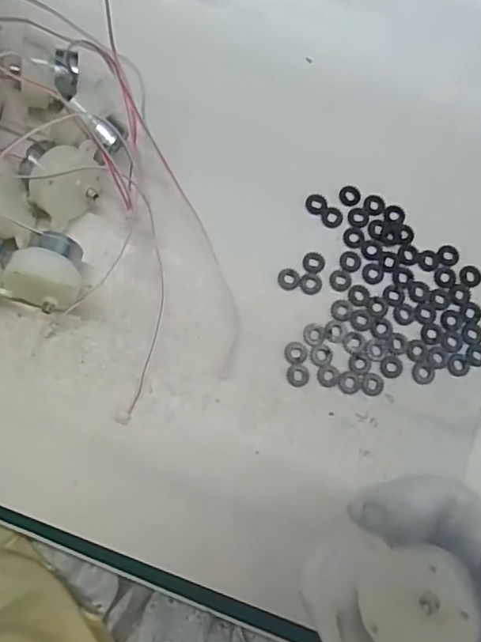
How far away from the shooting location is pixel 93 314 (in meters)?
0.260

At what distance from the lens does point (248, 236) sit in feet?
0.884

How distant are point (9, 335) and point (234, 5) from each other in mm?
207

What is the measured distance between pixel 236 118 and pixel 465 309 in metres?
0.148

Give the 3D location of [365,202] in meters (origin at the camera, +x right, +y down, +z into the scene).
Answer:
(0.062, -0.060, 0.275)

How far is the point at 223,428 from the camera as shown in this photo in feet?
0.830

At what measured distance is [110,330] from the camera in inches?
10.21

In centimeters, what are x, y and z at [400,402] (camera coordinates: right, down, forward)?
(7.5, 3.8, 26.0)

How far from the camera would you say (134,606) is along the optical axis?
0.298 meters

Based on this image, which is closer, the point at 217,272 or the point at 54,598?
the point at 217,272

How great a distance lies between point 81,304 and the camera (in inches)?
10.23

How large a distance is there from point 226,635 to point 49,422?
0.146m

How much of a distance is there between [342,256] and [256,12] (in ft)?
0.461

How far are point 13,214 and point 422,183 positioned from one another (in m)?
0.199

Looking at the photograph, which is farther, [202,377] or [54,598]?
[54,598]

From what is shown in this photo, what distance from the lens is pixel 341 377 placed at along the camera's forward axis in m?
0.260

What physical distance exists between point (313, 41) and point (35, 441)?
0.801 ft

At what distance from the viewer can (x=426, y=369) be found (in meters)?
0.261

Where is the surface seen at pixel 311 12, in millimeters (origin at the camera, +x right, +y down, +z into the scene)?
(38, -165, 291)

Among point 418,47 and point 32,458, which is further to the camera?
point 418,47

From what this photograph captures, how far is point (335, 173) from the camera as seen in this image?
0.905 ft
